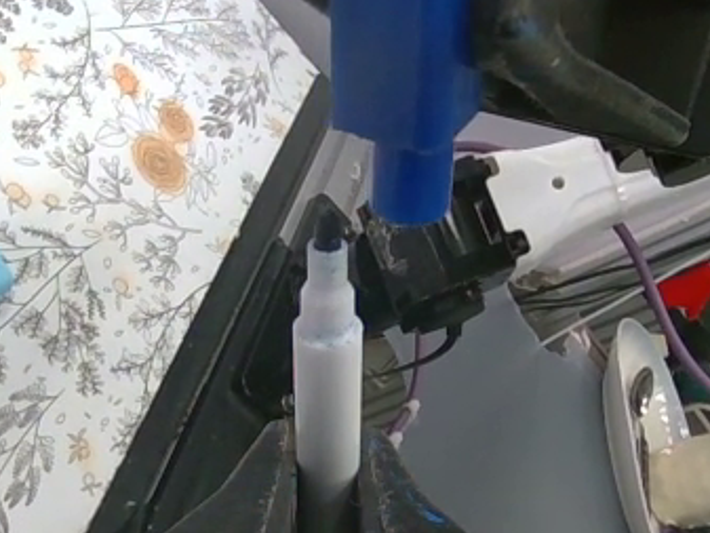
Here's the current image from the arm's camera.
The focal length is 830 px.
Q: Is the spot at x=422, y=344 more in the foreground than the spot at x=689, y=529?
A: Yep.
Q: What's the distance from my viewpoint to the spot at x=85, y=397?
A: ~38.4 cm.
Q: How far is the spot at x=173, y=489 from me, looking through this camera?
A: ~40.5 cm.
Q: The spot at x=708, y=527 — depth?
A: ~82.9 cm.
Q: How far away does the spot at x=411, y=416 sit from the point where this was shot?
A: ~58.3 cm.
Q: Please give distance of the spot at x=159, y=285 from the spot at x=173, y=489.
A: ~11.3 cm.
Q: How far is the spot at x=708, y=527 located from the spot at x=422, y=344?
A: ~42.4 cm.
